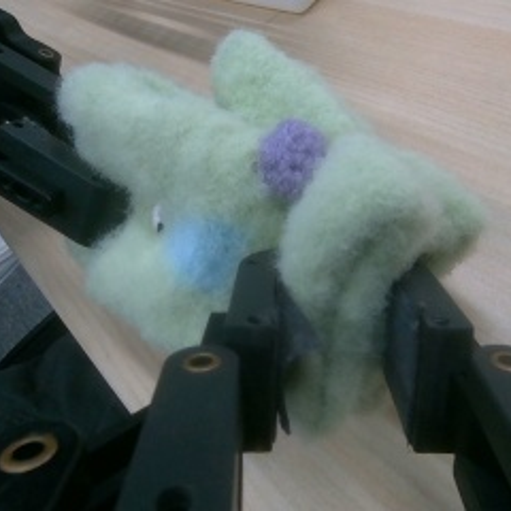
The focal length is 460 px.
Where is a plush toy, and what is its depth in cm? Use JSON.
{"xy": [256, 171], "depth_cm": 8.5}
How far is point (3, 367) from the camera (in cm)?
44.6
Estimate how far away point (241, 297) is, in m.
0.08
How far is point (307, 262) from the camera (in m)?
0.08
